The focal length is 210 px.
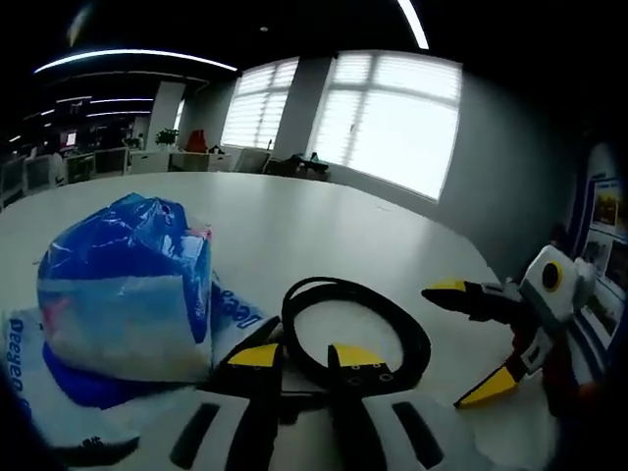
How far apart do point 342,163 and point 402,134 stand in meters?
0.809

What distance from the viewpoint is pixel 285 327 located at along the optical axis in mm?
137

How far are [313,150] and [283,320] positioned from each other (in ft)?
9.087

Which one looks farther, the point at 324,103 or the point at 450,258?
the point at 324,103

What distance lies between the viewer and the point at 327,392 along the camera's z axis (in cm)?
10.5

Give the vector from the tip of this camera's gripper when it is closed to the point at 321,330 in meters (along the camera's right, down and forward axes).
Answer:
(0.012, 0.014, 0.037)

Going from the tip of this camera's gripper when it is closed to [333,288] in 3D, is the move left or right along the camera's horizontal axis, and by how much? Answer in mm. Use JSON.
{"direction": "right", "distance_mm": 26}

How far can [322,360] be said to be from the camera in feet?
0.433

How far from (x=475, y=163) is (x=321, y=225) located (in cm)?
192.2

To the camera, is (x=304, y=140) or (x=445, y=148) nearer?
(x=445, y=148)

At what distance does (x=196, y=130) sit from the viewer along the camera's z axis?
2.534 metres

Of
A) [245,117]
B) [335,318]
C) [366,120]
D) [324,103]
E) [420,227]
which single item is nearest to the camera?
[335,318]

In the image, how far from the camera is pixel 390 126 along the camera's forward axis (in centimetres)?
185.1

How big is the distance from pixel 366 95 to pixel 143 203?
2679 millimetres

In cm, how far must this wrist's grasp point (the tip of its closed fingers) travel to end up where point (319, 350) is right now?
3.0

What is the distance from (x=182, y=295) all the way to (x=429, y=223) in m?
1.283

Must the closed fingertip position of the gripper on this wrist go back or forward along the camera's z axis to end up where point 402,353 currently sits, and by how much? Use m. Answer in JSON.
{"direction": "forward", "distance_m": 0.026}

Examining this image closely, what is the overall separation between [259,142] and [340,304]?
11.930 feet

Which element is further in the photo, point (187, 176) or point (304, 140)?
point (304, 140)

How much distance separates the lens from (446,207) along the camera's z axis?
1643 millimetres

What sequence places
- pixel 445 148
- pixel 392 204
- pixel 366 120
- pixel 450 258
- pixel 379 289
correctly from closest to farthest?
pixel 379 289, pixel 450 258, pixel 392 204, pixel 445 148, pixel 366 120

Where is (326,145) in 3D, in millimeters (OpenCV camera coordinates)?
(217, -1332, 2409)

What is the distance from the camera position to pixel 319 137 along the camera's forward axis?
245.2cm

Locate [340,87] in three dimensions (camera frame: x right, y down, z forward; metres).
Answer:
(0.403, -2.124, 2.087)

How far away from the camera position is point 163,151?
2.196 meters

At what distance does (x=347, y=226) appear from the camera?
18.73 inches

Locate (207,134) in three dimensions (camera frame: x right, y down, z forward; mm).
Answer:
(-2454, -2794, 4039)
